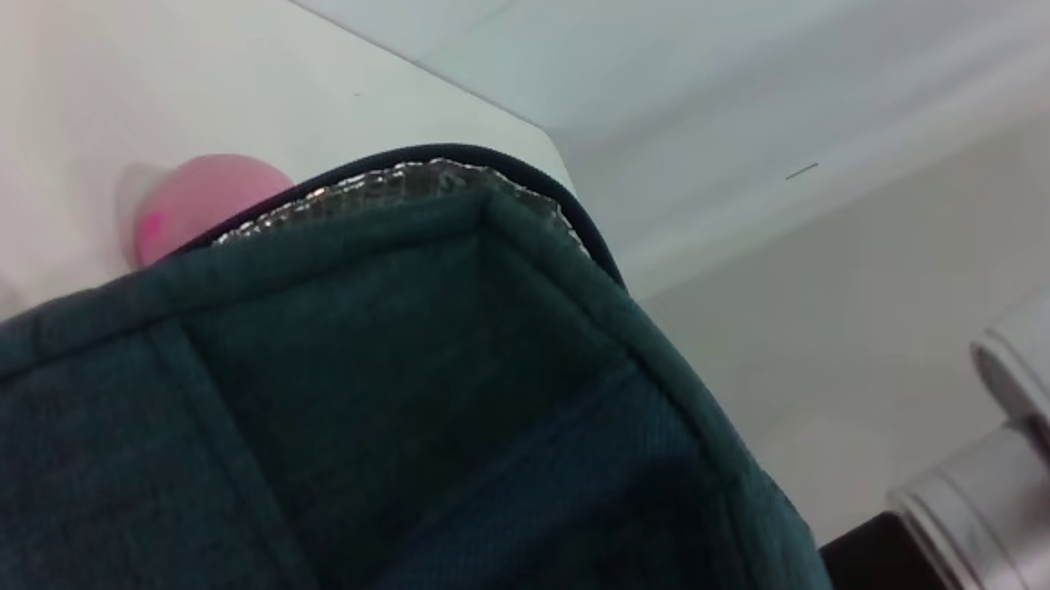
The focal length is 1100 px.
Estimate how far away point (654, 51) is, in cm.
82.9
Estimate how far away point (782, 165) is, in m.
1.299
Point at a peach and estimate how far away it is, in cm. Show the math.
Pixel: (200, 207)
Opposite edges: (135, 232), (261, 161)
Span in pixels = sqrt((261 - 135)^2 + (232 - 161)^2) = 145 px
True span: about 5.0 cm
Distance from the camera = focal length * true span / span in pixels = 1100 * 5.0 / 145 = 37.9 cm
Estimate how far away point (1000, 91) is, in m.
1.365
